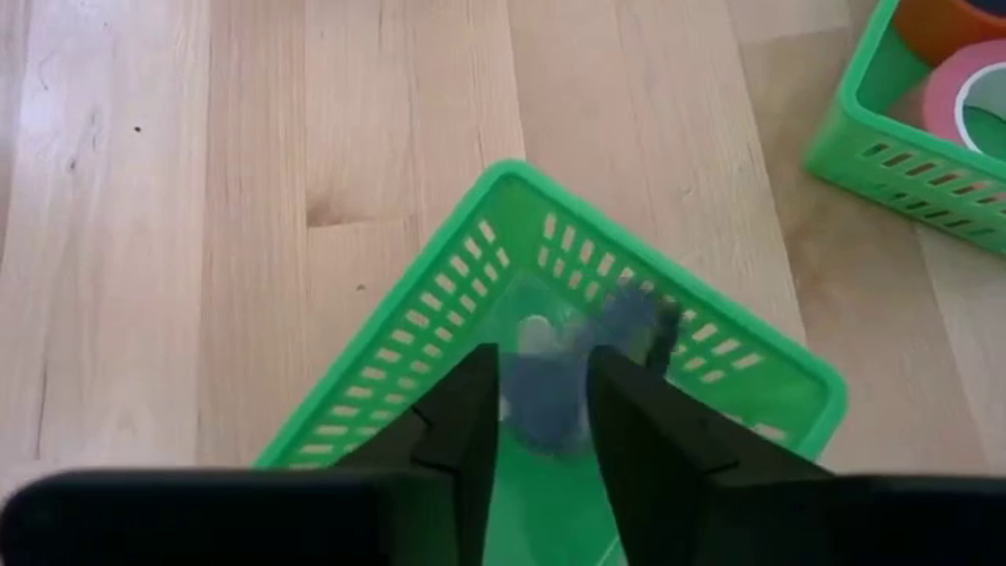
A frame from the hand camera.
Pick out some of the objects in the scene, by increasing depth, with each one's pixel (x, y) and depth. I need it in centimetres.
- green plastic basket: [904, 169]; 16.1 cm
- pink tape roll: [975, 76]; 16.4 cm
- green plastic basket: [517, 246]; 17.8 cm

